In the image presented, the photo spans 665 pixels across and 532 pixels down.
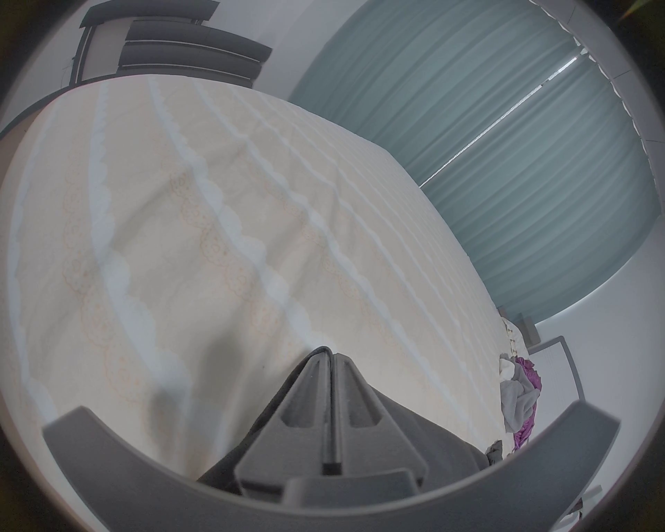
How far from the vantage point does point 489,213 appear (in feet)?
3.53

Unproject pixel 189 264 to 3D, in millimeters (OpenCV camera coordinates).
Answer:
(-80, -1, 85)

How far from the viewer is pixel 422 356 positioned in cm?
17.6

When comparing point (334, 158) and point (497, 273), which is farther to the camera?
point (497, 273)

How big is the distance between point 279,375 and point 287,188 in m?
0.17

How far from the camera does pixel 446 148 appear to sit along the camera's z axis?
106.7cm

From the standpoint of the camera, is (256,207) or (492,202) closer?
(256,207)

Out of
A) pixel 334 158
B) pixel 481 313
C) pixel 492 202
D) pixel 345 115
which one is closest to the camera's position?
pixel 334 158

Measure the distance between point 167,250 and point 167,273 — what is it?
0.046 feet

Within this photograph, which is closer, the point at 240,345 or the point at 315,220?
the point at 240,345

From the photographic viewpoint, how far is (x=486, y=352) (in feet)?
1.16

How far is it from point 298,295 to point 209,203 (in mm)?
93

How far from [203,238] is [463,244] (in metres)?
1.67

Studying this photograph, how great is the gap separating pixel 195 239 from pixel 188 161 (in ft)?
0.27

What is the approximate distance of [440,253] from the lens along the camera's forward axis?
0.44 m

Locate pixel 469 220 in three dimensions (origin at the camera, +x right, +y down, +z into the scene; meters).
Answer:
(1.088, -0.358, 1.180)

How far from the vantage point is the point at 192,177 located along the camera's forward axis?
0.355ft

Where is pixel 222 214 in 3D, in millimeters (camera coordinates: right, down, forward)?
(-78, -36, 113)

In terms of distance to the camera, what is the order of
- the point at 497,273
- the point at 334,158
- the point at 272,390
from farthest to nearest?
the point at 497,273 > the point at 334,158 > the point at 272,390

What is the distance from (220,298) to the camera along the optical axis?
8.9cm

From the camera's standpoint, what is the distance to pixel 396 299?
195 mm

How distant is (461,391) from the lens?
194mm

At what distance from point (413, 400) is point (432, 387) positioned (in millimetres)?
44
